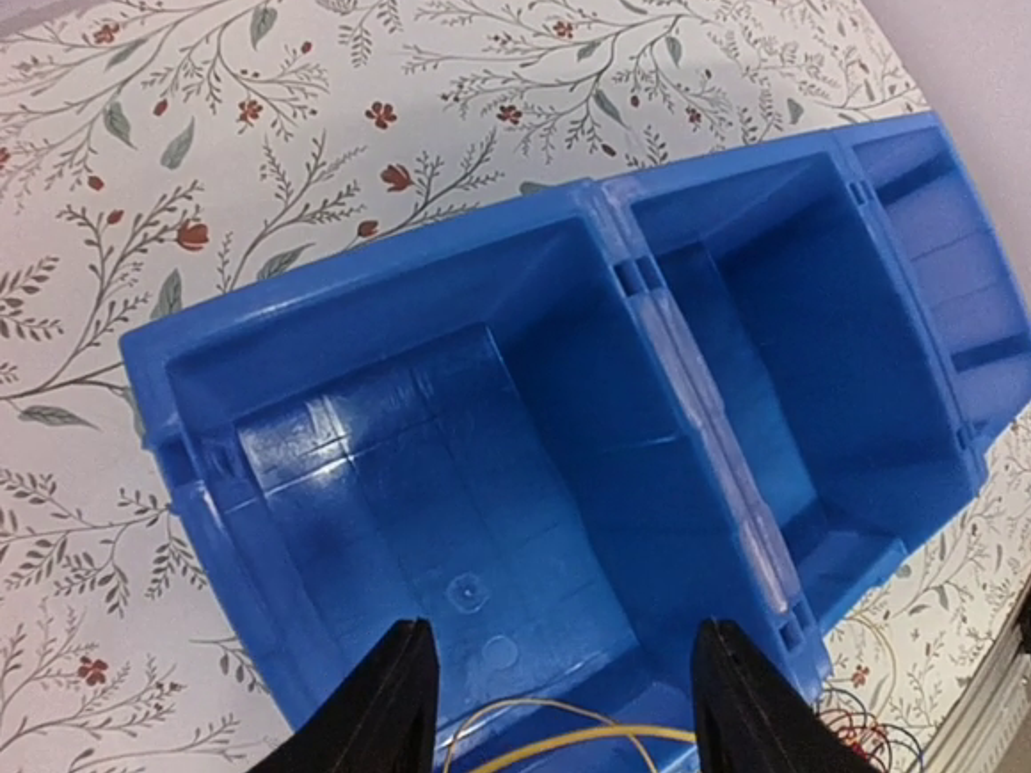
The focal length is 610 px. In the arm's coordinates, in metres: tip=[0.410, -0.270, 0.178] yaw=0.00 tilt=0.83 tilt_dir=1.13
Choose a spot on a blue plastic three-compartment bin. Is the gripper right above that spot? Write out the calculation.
Blue plastic three-compartment bin: pixel (500, 422)
Going straight down, the gripper lands at: (400, 565)
Error right in the picture ≈ 0.044 m
Error up in the picture ≈ 0.066 m
Picture right, in the arm's axes = (cos(yaw), sin(yaw)) = (cos(0.00), sin(0.00)) = (1.000, 0.000)
Picture up, in the arm's axes = (-sin(yaw), cos(yaw)) = (0.000, 1.000)
Move = error right × picture right + error up × picture up = 0.044 × (1.000, 0.000) + 0.066 × (0.000, 1.000) = (0.044, 0.066) m
Target = tip + move = (0.410, -0.270) + (0.044, 0.066) = (0.454, -0.204) m
Distance to move = √(0.044² + 0.066²) = 0.079 m
Lined up (within 0.02 m)? 0.079 ≥ 0.02, so no
